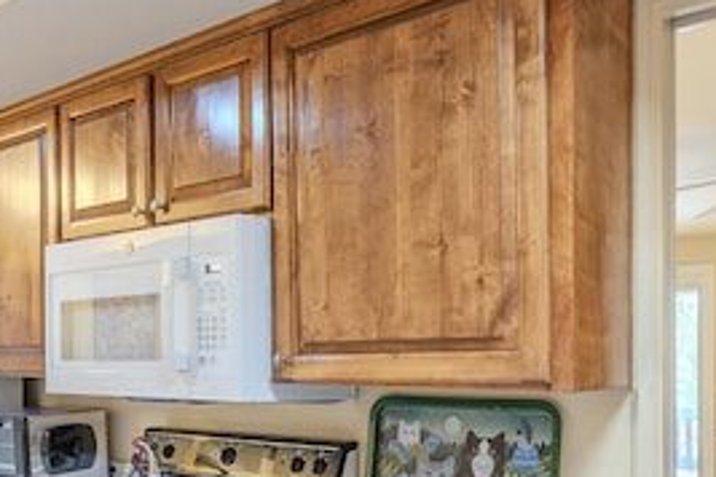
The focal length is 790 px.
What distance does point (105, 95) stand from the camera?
221 centimetres

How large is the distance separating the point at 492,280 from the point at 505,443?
0.51 m

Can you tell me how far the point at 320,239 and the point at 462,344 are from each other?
1.34 ft

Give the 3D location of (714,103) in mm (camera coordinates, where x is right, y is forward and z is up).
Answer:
(1364, 3103, 498)

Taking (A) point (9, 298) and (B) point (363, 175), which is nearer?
(B) point (363, 175)

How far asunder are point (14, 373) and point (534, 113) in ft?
5.73

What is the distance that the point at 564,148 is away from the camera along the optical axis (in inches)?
54.3

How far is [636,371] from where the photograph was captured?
1.58 meters

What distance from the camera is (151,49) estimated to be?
2.07 meters

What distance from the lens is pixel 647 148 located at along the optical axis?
165cm

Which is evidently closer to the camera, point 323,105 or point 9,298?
point 323,105

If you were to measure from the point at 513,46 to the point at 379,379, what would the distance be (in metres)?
0.67

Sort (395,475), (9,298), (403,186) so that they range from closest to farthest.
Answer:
(403,186)
(395,475)
(9,298)

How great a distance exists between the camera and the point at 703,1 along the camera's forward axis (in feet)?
5.42

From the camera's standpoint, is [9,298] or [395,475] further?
[9,298]

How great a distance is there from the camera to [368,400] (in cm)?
198

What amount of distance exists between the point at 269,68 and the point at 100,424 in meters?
1.36

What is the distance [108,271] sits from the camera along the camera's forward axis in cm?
201

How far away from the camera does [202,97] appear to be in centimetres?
198

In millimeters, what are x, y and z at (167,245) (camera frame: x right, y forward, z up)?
(-445, 1869, -25)

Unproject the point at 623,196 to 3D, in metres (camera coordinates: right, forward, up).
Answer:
(0.53, 1.60, 0.08)

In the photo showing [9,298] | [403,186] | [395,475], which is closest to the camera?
[403,186]

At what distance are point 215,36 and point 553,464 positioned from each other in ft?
4.12
